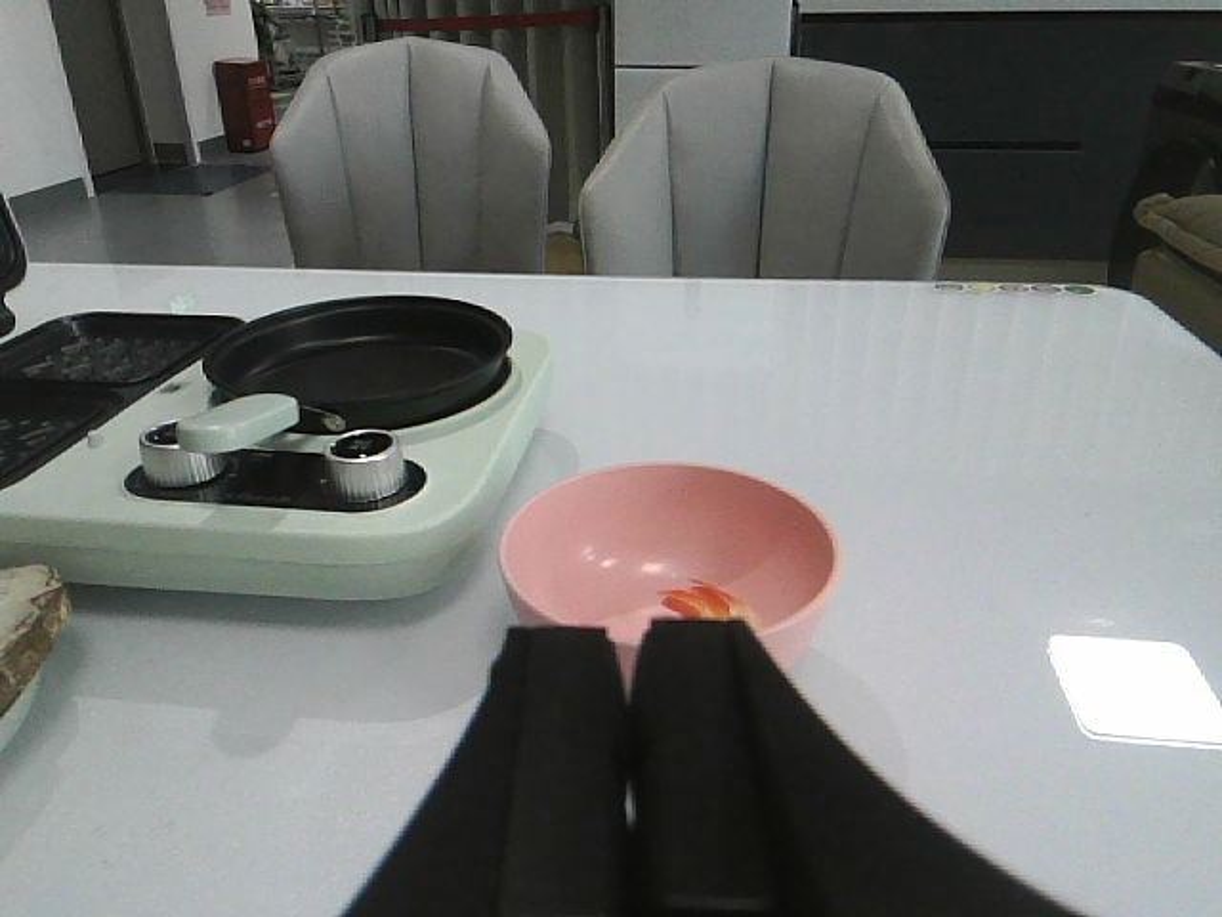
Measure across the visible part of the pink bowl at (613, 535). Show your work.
Real size ~ 12.7 cm
Edges: (503, 576), (837, 559)
Apparent size = sqrt((837 - 503)**2 + (576 - 559)**2) = 334 px
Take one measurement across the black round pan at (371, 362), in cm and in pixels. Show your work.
Real size ~ 15.7 cm
Edges: (205, 372), (506, 355)
Apparent size = sqrt((506 - 205)**2 + (372 - 355)**2) = 301 px
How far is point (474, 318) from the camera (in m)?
0.567
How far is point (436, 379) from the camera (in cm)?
53.1
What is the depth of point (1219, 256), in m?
1.329
